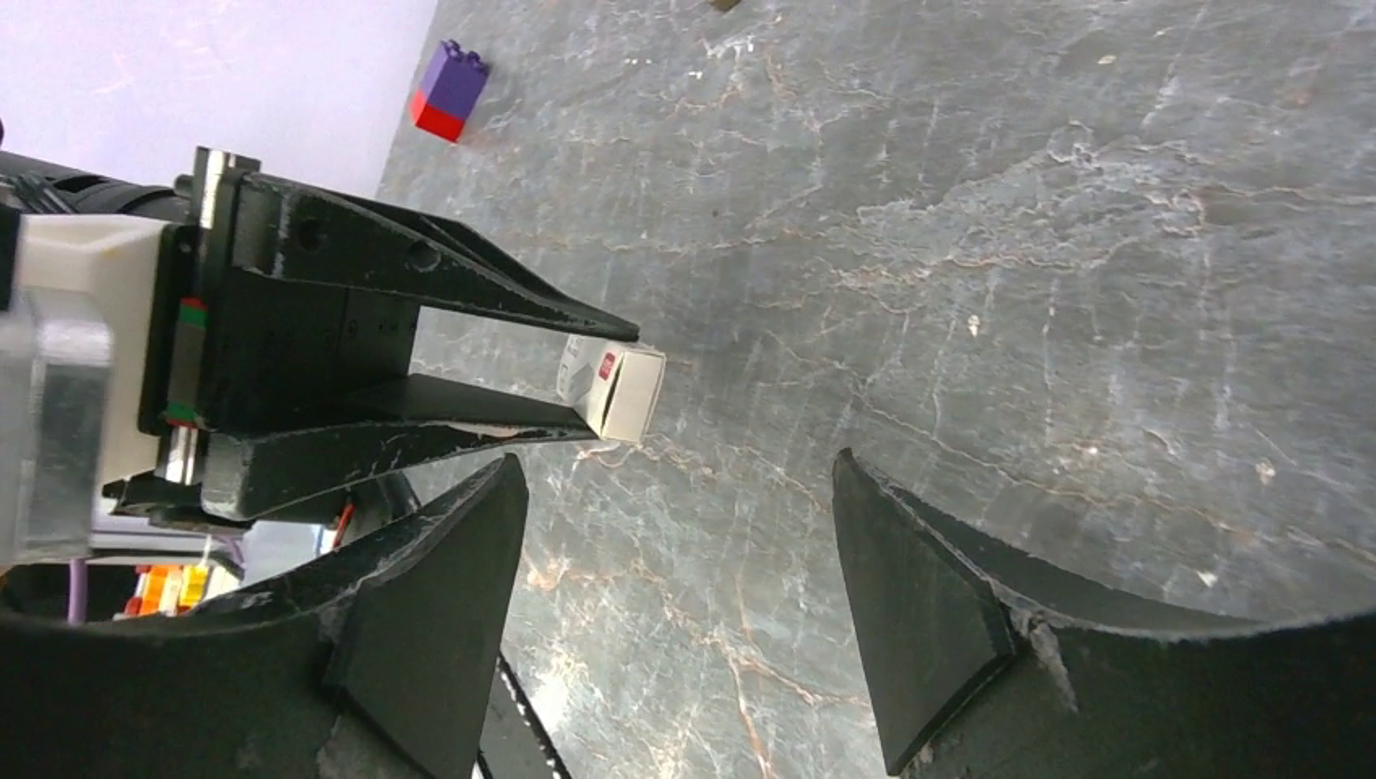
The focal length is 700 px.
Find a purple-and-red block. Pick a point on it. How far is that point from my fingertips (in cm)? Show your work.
Where the fingertips would meet: pixel (677, 471), depth: about 15.0 cm
Purple-and-red block: pixel (456, 73), depth: about 49.5 cm
Forward = object depth - fingertip depth = 49.5 - 15.0 = 34.5 cm
Right of the fingertips: about -16.0 cm
Down from the fingertips: about -24.2 cm
Straight-line distance = sqrt(forward^2 + right^2 + down^2) = sqrt(34.5^2 + (-16.0)^2 + (-24.2)^2) = 45.1 cm
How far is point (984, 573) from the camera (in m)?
0.085
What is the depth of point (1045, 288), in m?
0.179
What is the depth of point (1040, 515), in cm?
16.9
